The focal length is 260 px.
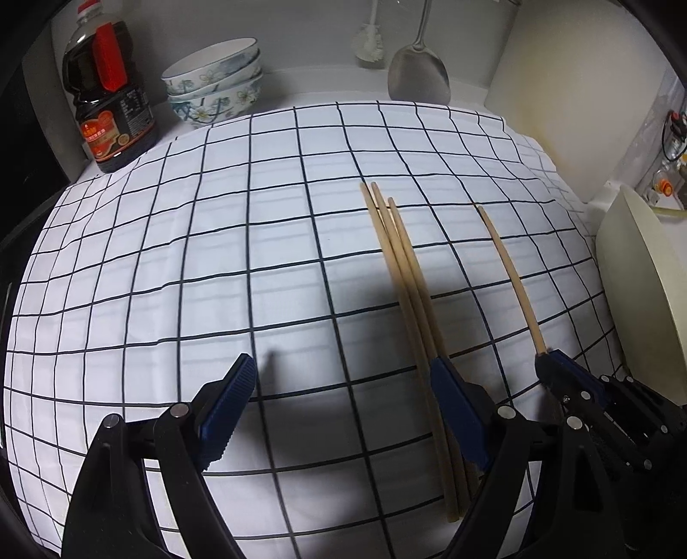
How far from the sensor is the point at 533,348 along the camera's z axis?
144 mm

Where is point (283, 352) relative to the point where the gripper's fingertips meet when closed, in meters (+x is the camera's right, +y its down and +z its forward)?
(-0.032, 0.000, 0.006)

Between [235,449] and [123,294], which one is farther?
[123,294]

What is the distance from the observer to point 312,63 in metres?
0.276

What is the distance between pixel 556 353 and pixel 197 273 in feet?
0.802

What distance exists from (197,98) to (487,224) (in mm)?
304

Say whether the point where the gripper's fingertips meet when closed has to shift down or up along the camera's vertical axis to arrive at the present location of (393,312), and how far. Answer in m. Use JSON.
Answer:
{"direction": "up", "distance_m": 0.020}

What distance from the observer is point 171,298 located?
0.145 meters

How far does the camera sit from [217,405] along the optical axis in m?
0.074

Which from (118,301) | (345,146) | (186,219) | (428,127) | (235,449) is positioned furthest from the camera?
(428,127)

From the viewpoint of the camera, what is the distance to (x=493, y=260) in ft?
0.582

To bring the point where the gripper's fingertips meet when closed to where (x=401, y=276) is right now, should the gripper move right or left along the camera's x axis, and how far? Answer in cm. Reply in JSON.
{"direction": "right", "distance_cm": 3.6}

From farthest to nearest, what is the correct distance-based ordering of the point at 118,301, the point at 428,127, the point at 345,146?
1. the point at 428,127
2. the point at 345,146
3. the point at 118,301

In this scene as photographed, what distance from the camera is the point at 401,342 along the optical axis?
14.3 cm

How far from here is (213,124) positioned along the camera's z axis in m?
0.227

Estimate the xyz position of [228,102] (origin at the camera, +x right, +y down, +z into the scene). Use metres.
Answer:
(-0.121, -0.194, 0.209)

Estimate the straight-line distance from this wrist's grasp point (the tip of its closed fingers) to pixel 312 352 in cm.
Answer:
1.8

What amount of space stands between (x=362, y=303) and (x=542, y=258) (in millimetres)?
172

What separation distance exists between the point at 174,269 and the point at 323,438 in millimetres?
143

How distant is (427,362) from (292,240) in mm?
114

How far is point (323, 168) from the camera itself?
21.0cm

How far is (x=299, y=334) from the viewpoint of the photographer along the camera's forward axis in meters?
0.142

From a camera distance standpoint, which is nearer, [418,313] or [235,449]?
[235,449]

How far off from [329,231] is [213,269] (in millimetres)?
82

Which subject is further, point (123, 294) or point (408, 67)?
point (408, 67)

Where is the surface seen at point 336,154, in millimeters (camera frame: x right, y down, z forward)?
(-6, -122, 221)

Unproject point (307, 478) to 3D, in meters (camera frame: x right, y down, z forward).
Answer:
(-0.017, 0.094, 0.104)
